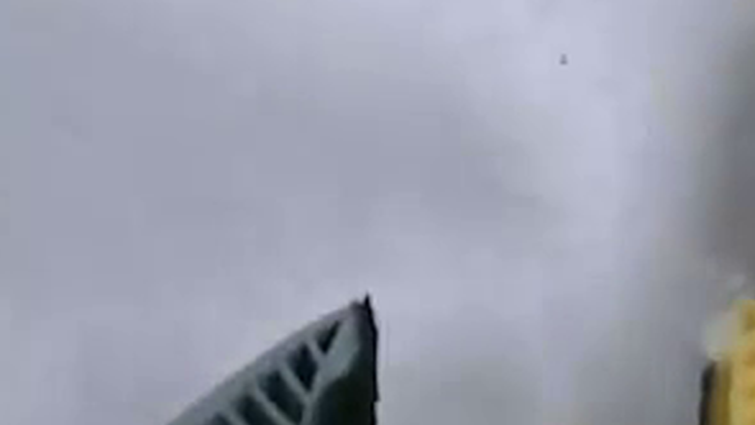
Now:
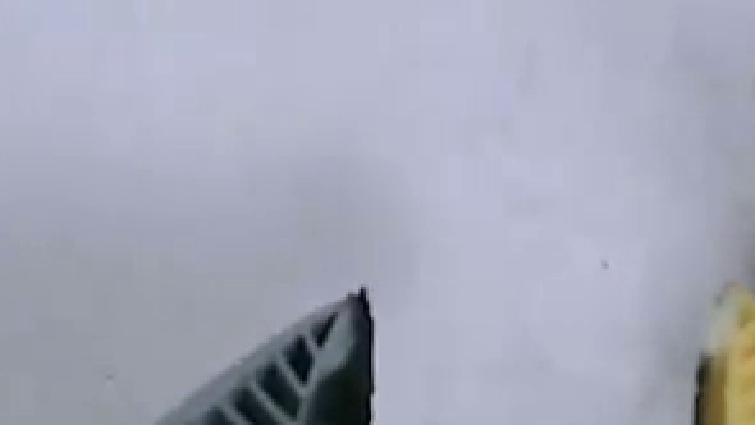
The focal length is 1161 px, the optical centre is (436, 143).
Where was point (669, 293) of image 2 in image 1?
[643, 91]
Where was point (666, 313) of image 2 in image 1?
[638, 115]
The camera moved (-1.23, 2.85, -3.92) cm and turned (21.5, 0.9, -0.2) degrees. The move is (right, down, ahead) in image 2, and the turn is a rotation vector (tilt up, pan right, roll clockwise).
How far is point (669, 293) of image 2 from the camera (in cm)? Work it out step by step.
In image 1: (643, 91)
Lens distortion: small
Without the rotation = (643, 91) rotated by (-21.5, -0.9, 0.2) degrees = (634, 542)
Disparity in y = 542 - 293 = 249 px
Pixels from centre = 542 - 143 = 399 px
Depth = (focal length * move down - pixels from centre * move ahead) / disparity = (1161 * 2.85 - 399 * (-3.92)) / 249 = (3308.85 - (-1564.08)) / 249 = 4872.93 / 249 = 19.6 cm
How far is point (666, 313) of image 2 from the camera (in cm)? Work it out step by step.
In image 1: (638, 115)
Lens distortion: small
Without the rotation = (638, 115) rotated by (-21.5, -0.9, 0.2) degrees = (631, 568)
Disparity in y = 568 - 313 = 255 px
Pixels from centre = 568 - 143 = 425 px
Depth = (focal length * move down - pixels from centre * move ahead) / disparity = (1161 * 2.85 - 425 * (-3.92)) / 255 = (3308.85 - (-1666)) / 255 = 4974.85 / 255 = 19.5 cm
